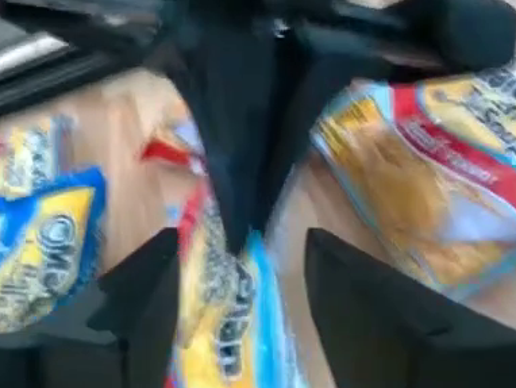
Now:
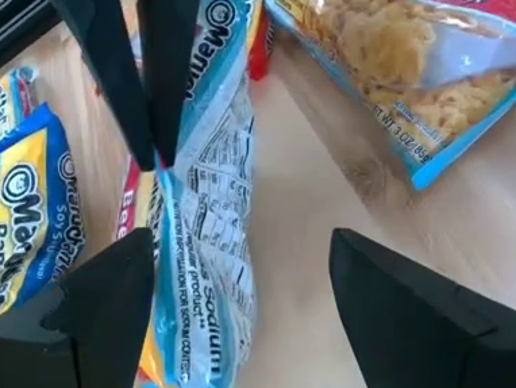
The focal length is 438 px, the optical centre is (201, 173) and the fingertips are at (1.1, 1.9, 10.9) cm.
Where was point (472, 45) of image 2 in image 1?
[478, 217]
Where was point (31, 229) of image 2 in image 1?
[60, 276]
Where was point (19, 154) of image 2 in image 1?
[63, 205]
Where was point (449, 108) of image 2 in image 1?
[453, 263]
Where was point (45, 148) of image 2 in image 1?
[89, 206]
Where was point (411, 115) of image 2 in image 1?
[421, 260]
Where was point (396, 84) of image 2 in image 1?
[411, 230]
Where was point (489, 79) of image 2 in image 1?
[489, 248]
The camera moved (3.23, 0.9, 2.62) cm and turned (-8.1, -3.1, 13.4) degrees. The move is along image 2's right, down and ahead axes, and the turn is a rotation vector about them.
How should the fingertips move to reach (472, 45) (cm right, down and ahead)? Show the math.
In image 1: (478, 217)
Lens distortion: small
Without the rotation = (478, 217) rotated by (8.1, 3.1, -13.4) degrees = (510, 85)
Shift in y = 85 − 45 = 40 px
Pixels from centre = 85 − 173 = -88 px
Depth = (focal length × move down − pixels from centre × move ahead) ÷ shift = (438 × 0.9 − (-88) × 2.62) ÷ 40 = (394.2 − (-230.56)) ÷ 40 = 624.76 ÷ 40 = 15.6 cm
Right of the camera ≈ 9.8 cm
Down from the camera ≈ -4.6 cm
From the fingertips = (right, down, depth) − fingertips = (9.8, -4.6, 15.6) − (1.1, 1.9, 10.9) = (8.7, -6.5, 4.7) cm
If I closed now, would that point be between the fingertips? no
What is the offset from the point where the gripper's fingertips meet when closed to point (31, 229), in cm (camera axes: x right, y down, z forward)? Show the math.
In image 1: (60, 276)
Lens distortion: small
Without the rotation = (60, 276) rotated by (8.1, 3.1, -13.4) degrees = (108, 238)
Shift in x = 108 − 31 = 77 px
Pixels from centre = 108 − 201 = -93 px
Depth = (focal length × move right − pixels from centre × move ahead) ÷ shift = (438 × 3.23 − (-93) × 2.62) ÷ 77 = (1414.74 − (-243.66)) ÷ 77 = 1658.4 ÷ 77 = 21.5 cm
Right of the camera = (x − centre x) × depth ÷ focal length = (31 − 201) × 21.5 ÷ 438 = -8.3 cm
Down from the camera = (y − centre y) × depth ÷ focal length = (229 − 173) × 21.5 ÷ 438 = 2.7 cm
From the fingertips = (right, down, depth) − fingertips = (-8.3, 2.7, 21.5) − (1.1, 1.9, 10.9) = (-9.4, 0.8, 10.6) cm
If I closed now, would that point be between the fingertips? no
